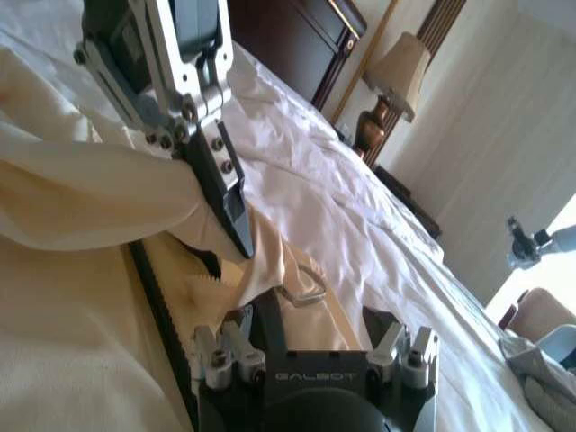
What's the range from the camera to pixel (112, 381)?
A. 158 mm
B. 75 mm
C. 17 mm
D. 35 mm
A.
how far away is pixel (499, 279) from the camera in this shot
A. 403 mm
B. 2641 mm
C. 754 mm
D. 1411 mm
B.
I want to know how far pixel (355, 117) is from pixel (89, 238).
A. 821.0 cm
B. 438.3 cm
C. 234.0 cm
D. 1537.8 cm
C.
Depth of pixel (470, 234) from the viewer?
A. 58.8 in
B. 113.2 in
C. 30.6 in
B.
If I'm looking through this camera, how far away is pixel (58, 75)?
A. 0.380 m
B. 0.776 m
A.
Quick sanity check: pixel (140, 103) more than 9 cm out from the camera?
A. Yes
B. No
A.
